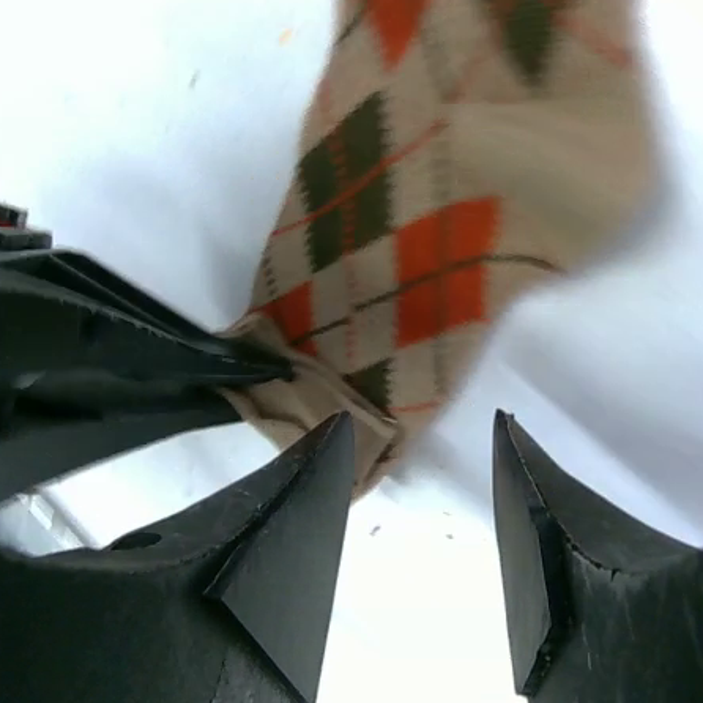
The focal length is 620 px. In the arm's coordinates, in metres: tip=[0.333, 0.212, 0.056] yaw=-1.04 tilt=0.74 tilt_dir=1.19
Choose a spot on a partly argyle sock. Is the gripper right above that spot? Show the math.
Partly argyle sock: at (478, 152)
Going straight down, the gripper lands at: (499, 374)
Offset right in the picture ≈ -0.005 m
Offset up in the picture ≈ 0.063 m
Picture right, in the arm's axes = (cos(yaw), sin(yaw)) = (cos(-1.04), sin(-1.04)) = (0.506, -0.862)
Picture up, in the arm's axes = (-sin(yaw), cos(yaw)) = (0.862, 0.506)
Move = offset right × picture right + offset up × picture up = -0.005 × (0.506, -0.862) + 0.063 × (0.862, 0.506) = (0.052, 0.036) m
New position = tip + move = (0.333, 0.212) + (0.052, 0.036) = (0.385, 0.248) m
Distance to move = √(0.052² + 0.036²) = 0.063 m
Lined up (within 0.02 m)? 0.063 ≥ 0.02, so no
